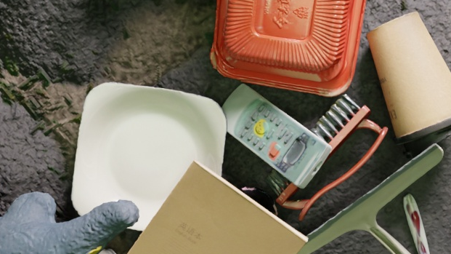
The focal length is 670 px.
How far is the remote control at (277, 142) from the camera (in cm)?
72.6
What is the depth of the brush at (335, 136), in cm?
74.1
